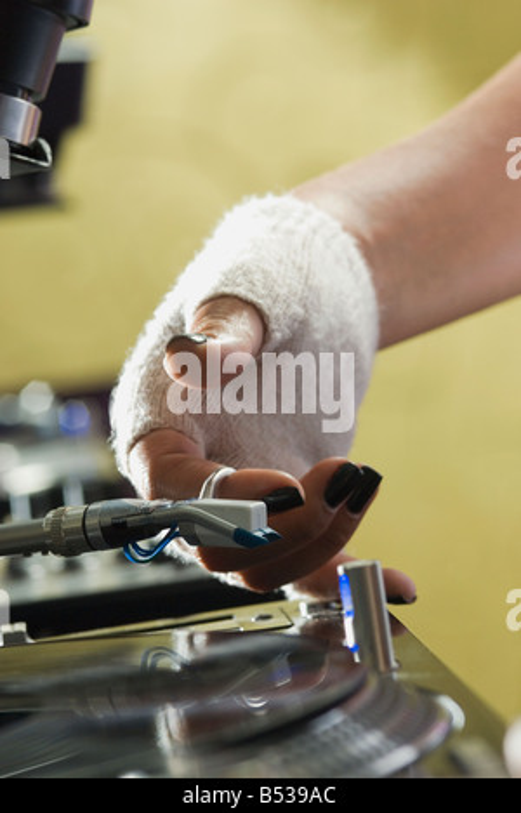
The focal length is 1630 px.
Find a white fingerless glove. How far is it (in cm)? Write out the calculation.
Pixel: (296, 323)
Endpoints: (129, 473), (337, 223)
Size in the image = √((337 - 129)² + (473 - 223)²) = 325 px
Actual size ≈ 11.8 cm
Depth = focal length × actual size / size in the image = 1630 × 11.8 / 325 = 59.2 cm
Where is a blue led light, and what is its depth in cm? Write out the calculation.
Pixel: (348, 612)
Endpoints: (342, 574), (353, 650)
Size in the image = √((353 - 342)² + (650 - 574)²) = 77 px
Actual size ≈ 2.2 cm
Depth = focal length × actual size / size in the image = 1630 × 2.2 / 77 = 46.6 cm
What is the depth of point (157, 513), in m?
0.44
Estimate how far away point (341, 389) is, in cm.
62.1
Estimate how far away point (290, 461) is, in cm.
59.6
